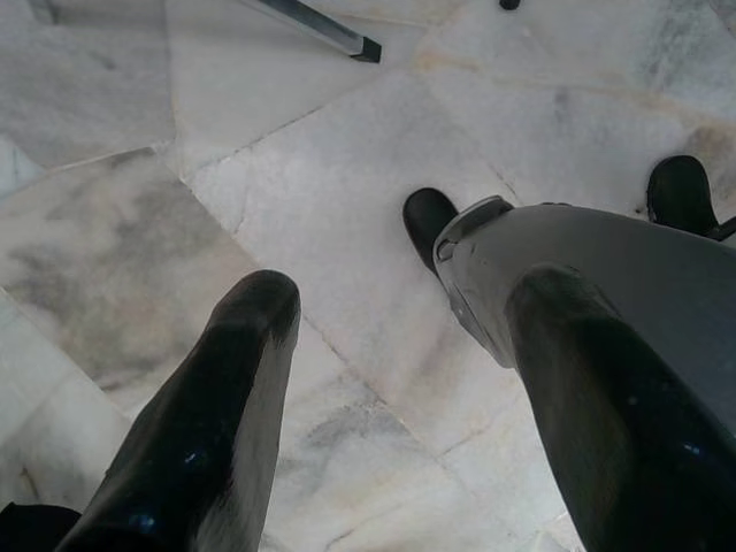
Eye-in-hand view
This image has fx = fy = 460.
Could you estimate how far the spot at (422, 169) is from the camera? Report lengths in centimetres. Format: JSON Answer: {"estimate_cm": 57.9}
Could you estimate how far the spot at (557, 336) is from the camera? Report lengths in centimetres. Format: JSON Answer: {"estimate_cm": 8.0}
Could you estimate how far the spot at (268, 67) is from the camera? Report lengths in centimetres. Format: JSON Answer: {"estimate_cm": 55.9}
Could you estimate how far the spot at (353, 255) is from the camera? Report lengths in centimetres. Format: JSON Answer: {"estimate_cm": 59.8}
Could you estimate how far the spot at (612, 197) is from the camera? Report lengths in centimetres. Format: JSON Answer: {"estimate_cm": 57.7}
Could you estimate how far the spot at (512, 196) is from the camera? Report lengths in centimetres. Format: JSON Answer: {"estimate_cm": 58.1}
